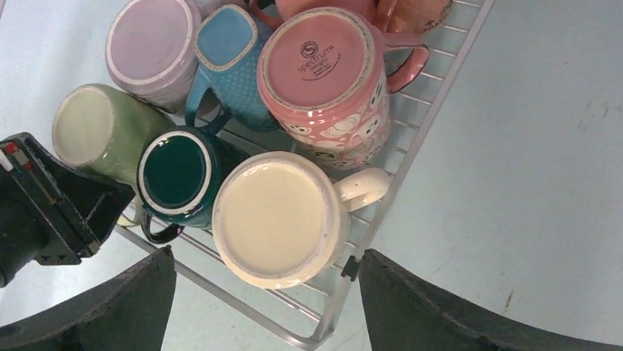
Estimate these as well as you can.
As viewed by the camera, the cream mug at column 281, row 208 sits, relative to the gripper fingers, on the right.
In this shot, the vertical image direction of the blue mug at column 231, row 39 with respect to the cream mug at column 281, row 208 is up.
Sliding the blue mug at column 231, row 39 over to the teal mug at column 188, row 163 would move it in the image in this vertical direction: down.
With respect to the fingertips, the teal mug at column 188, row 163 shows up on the left side of the frame.
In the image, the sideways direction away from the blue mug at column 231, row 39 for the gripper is right.
